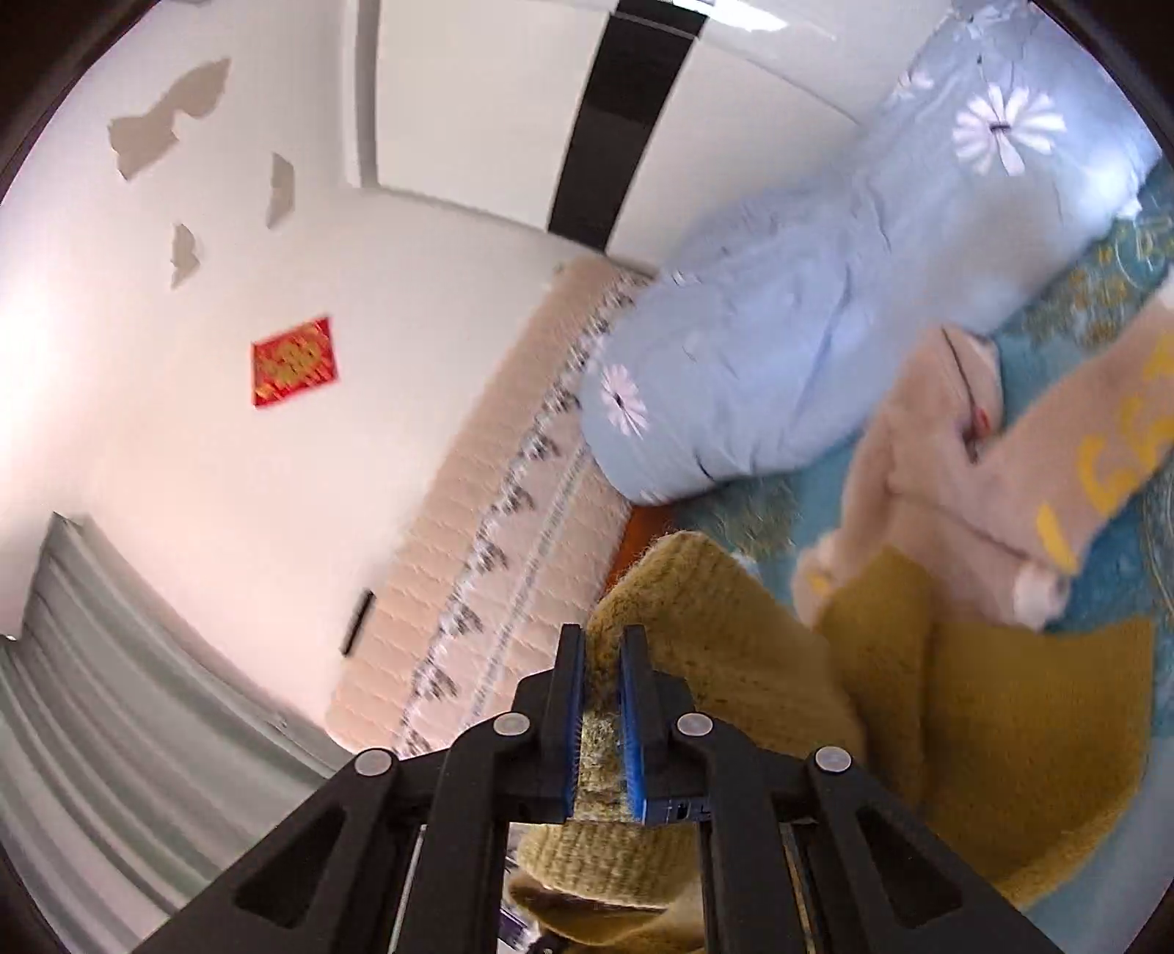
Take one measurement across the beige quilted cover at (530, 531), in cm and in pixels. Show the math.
True size ~ 52.0 cm
Edge pixels: (434, 481), (607, 572)
Apparent size = sqrt((607 - 434)**2 + (572 - 481)**2) = 195 px
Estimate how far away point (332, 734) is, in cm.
89.2
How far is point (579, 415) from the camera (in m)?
1.250
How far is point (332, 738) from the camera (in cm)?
88.8
